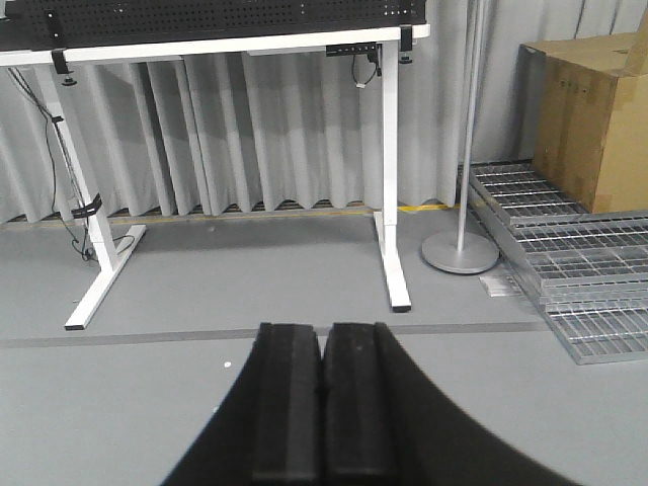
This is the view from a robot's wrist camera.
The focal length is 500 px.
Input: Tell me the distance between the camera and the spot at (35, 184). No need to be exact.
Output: 2.2 m
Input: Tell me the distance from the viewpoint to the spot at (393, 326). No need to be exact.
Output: 1.5 m
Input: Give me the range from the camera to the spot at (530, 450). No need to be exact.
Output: 1.1 m
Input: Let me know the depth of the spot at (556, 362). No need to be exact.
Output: 1.4 m
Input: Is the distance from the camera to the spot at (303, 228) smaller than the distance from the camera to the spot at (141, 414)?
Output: no
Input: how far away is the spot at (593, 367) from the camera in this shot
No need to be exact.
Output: 1.3 m
